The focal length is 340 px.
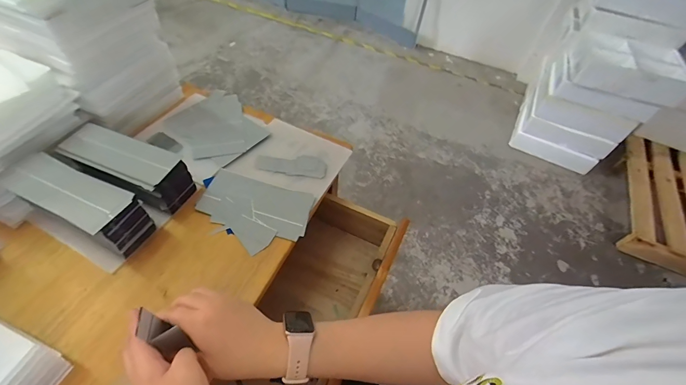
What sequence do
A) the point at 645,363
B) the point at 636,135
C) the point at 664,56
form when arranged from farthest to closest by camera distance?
the point at 636,135, the point at 664,56, the point at 645,363

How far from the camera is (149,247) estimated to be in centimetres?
45.2

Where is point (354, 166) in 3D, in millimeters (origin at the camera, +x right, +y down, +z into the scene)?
(54, -126, 1637)

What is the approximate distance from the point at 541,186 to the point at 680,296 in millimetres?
1611

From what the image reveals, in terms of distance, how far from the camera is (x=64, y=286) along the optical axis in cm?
40.9

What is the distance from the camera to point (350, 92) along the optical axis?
1.96 m

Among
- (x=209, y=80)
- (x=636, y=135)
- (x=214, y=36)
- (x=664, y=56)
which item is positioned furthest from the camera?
(x=214, y=36)

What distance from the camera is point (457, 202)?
1537mm

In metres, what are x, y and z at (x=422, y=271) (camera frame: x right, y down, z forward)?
(0.310, 0.310, 1.331)

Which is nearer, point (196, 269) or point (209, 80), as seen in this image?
point (196, 269)

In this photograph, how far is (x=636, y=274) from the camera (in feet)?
4.45

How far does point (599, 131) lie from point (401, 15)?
1.43 meters

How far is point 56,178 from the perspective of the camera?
16.20 inches

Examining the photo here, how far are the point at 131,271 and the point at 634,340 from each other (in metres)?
0.49

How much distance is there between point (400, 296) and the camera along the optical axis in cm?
125.7

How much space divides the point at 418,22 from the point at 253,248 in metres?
2.12

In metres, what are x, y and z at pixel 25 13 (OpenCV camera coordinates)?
(-0.357, -0.202, 0.383)

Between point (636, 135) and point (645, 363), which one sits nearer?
point (645, 363)

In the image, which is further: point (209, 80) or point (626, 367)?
point (209, 80)

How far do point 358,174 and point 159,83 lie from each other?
1072 mm

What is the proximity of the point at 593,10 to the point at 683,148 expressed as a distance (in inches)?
29.91

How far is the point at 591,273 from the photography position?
1.35 metres

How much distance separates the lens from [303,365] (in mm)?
343
